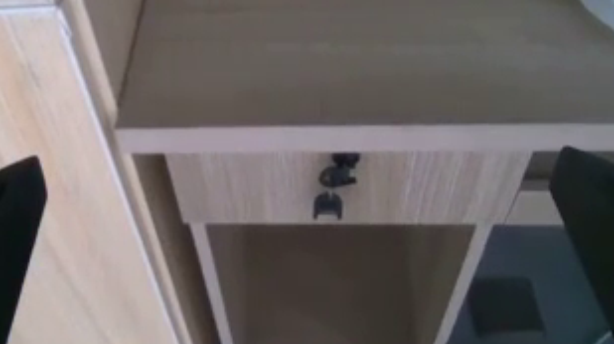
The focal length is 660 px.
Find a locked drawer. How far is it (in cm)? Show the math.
Pixel: (440, 187)
Endpoints: (175, 187), (517, 187)
Span in the image = 517 - 175 = 342 px
True span ~ 28.5 cm
Distance = focal length * true span / span in the image = 660 * 28.5 / 342 = 55.0 cm
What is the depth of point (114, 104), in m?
0.49
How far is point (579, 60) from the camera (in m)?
0.50
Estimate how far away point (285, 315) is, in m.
1.01
